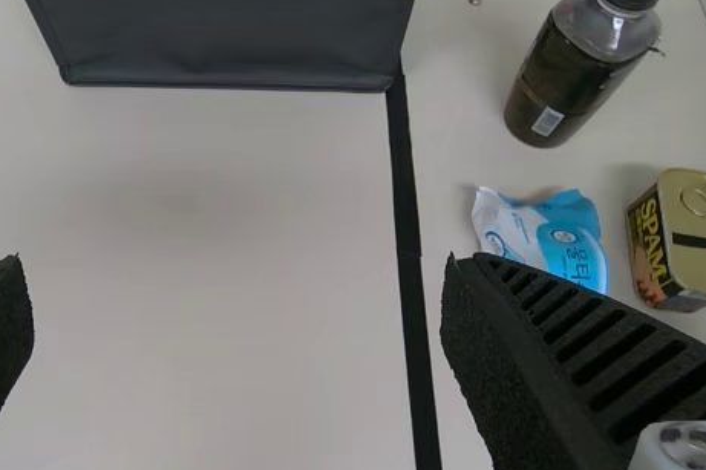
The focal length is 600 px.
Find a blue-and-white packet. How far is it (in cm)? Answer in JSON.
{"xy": [555, 236], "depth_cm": 42.8}
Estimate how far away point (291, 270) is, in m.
0.472
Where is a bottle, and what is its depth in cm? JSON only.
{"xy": [578, 68], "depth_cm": 43.9}
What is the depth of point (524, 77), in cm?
49.4
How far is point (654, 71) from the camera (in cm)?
57.5
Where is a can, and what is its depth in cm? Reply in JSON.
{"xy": [691, 242], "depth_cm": 44.2}
